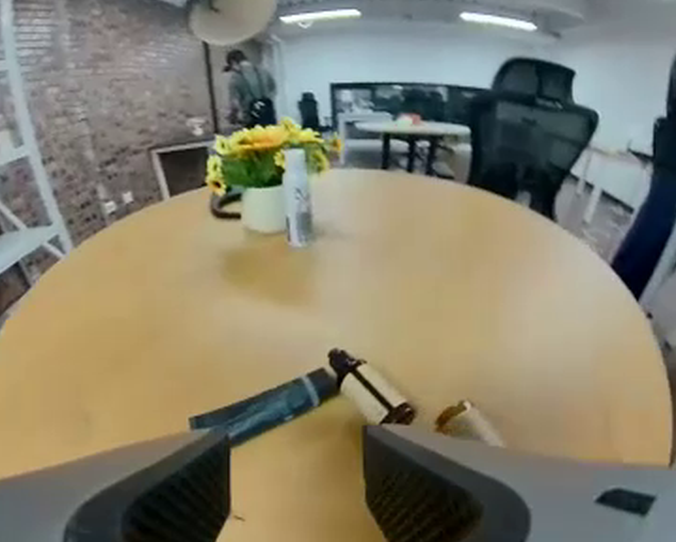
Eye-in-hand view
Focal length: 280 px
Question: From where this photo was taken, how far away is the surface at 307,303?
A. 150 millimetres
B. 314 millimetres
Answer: B.

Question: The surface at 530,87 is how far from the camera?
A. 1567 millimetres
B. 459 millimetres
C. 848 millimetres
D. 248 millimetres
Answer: C.

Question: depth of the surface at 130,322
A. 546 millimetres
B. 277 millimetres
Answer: B.

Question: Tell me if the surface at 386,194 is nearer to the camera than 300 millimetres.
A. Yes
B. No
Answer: B.

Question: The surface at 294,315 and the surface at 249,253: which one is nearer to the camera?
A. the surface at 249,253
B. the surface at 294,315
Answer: B.

